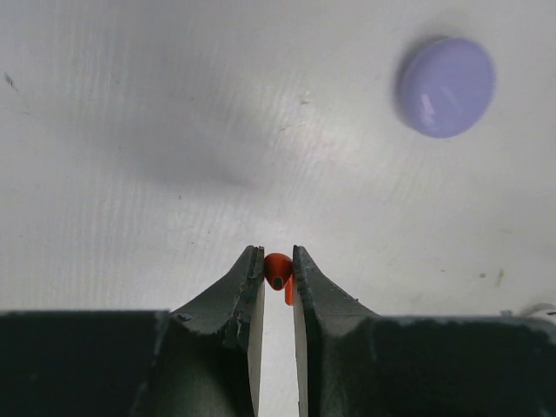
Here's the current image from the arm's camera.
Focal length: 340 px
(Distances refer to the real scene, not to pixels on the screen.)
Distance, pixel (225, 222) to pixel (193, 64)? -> 0.083 m
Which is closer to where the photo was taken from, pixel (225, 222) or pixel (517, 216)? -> Pixel (225, 222)
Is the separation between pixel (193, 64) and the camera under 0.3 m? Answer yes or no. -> Yes
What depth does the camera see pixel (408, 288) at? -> 0.238 m
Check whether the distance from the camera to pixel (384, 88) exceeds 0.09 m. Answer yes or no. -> Yes
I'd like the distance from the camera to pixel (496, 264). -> 0.245 m
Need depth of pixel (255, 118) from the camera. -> 0.175 m
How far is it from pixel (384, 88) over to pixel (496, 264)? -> 0.159 m
